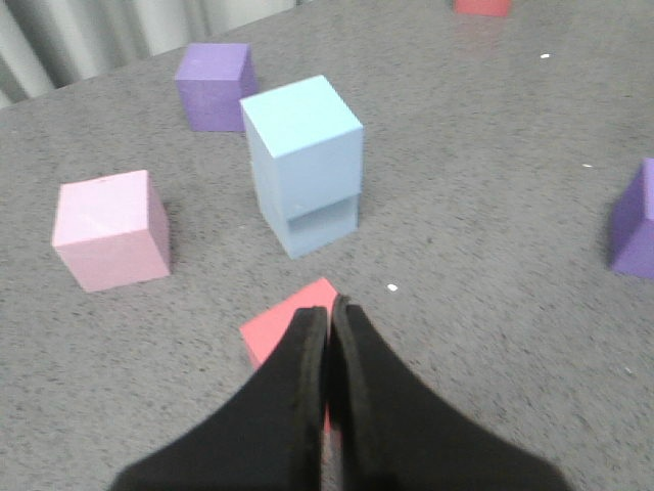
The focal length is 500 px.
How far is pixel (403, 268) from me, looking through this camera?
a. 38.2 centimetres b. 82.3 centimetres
a
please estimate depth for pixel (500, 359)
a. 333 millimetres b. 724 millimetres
a
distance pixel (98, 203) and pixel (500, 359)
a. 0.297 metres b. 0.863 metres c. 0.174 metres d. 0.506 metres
a
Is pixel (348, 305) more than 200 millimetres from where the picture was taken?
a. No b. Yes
a
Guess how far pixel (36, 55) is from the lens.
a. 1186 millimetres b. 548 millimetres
b
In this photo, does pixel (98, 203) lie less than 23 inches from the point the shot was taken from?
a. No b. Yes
b
